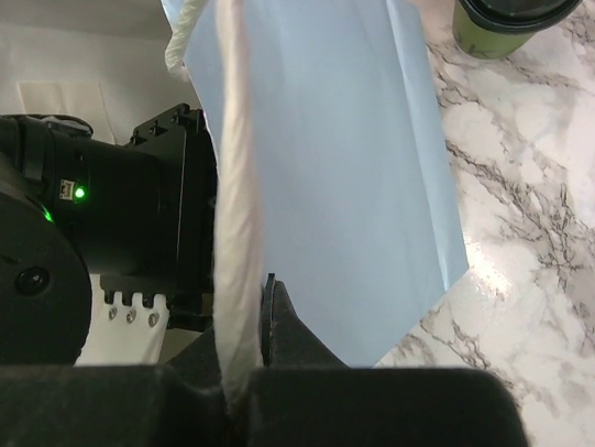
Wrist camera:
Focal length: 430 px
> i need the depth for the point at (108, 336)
20.3cm, roughly.
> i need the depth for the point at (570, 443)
40.3cm, roughly.
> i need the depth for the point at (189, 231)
17.8cm, roughly.
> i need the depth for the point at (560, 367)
40.4cm, roughly.
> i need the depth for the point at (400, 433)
3.1cm, roughly.
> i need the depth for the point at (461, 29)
36.1cm, roughly.
